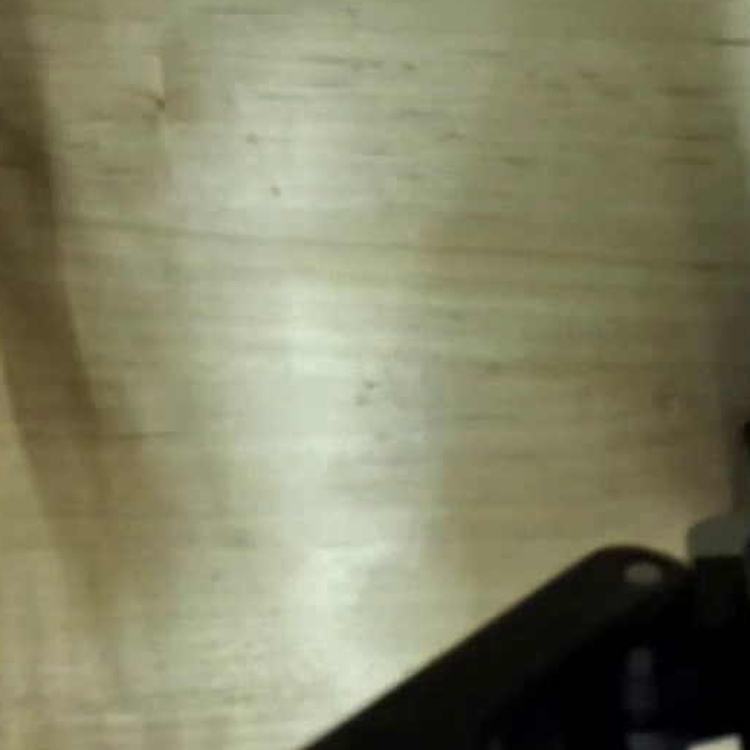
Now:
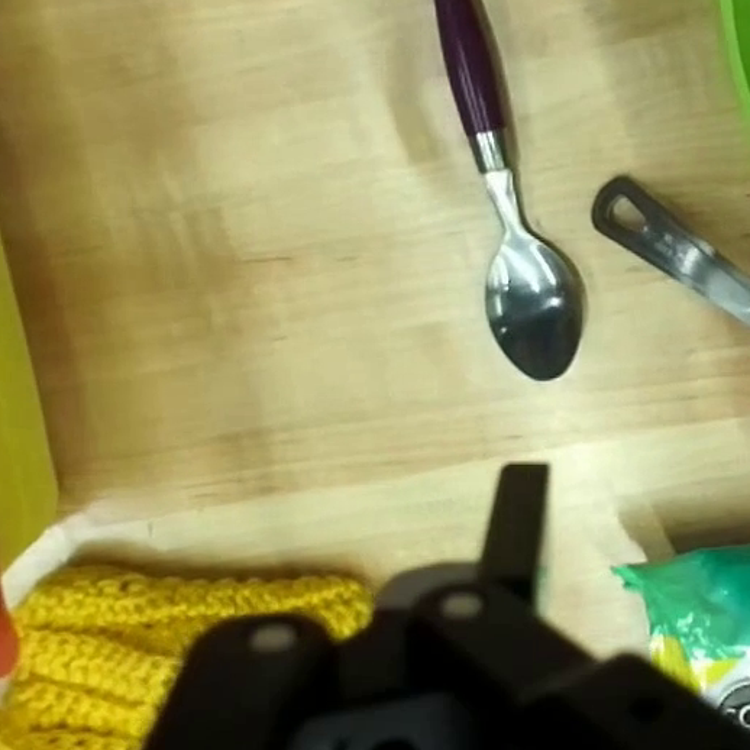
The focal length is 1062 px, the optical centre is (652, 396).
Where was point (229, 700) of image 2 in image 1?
on the gripper
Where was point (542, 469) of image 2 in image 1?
moved
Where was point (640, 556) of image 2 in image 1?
out of view
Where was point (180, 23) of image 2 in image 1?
[249, 344]
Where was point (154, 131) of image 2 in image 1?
[128, 541]
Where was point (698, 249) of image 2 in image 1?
out of view
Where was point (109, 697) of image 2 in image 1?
out of view
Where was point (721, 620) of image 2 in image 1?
out of view
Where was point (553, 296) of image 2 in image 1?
out of view
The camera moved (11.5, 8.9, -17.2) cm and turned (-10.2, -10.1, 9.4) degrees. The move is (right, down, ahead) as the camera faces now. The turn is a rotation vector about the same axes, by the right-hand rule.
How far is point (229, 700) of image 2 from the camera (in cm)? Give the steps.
Match in image 1: it moves with the camera, so can't triangulate
Depth by eye: about 9.8 cm
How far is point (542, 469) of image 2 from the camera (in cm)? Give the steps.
Match in image 1: it moved, so can't triangulate
Depth by eye: about 15.3 cm
